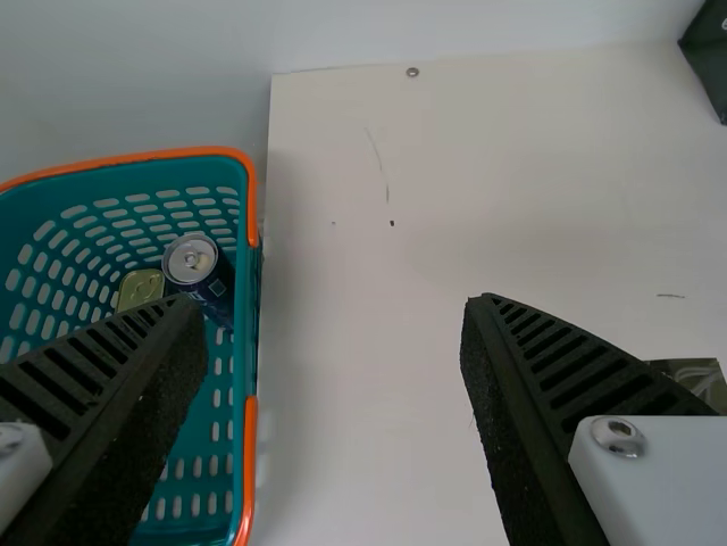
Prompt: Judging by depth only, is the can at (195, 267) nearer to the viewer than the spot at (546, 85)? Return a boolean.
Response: true

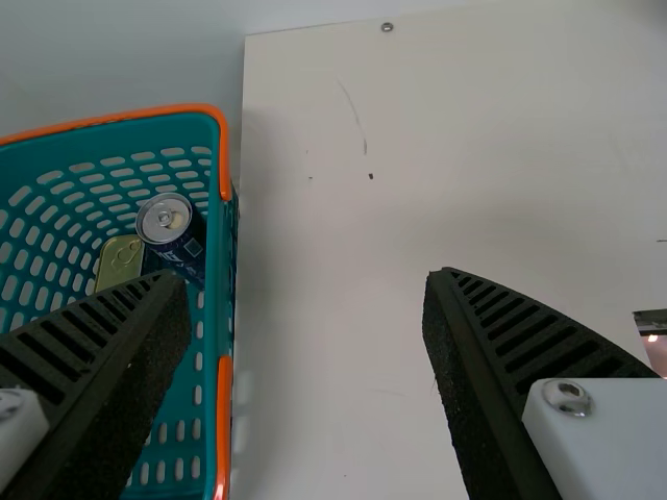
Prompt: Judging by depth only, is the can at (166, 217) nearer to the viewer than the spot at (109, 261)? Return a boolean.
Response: true

